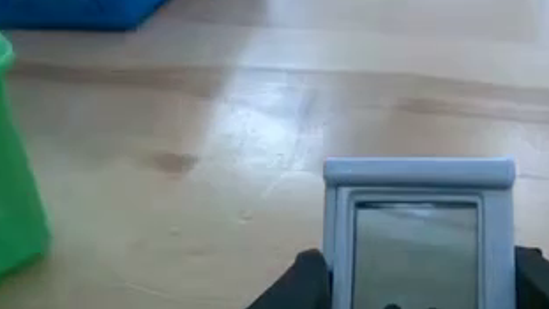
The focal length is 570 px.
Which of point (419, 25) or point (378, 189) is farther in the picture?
point (419, 25)

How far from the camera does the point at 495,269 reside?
9.5 cm

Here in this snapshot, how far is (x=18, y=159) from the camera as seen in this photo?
147 millimetres

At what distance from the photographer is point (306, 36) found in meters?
0.24

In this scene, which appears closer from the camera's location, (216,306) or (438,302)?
(438,302)

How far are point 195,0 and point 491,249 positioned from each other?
230 mm

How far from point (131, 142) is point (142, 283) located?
0.215ft

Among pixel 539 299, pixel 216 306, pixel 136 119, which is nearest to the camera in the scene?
pixel 539 299

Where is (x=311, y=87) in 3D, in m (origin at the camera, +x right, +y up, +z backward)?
(0.014, 0.024, -0.213)

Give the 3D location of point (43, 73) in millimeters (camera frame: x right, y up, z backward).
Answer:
(-94, 33, -262)

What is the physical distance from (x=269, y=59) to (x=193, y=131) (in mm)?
50

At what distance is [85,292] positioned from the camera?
0.15 metres

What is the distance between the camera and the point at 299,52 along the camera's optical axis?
9.26 inches

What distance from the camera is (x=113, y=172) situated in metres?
0.19

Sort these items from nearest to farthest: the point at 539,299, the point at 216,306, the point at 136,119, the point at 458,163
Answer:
the point at 539,299, the point at 458,163, the point at 216,306, the point at 136,119

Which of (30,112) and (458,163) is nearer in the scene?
(458,163)

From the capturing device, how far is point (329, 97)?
8.10 inches

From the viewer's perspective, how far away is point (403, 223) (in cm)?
10.4

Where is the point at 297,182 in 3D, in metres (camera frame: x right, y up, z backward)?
(0.007, -0.008, -0.173)

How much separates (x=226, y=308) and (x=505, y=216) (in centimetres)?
7.3

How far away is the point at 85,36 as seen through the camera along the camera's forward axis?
0.28 m

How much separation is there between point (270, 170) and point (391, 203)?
78 mm
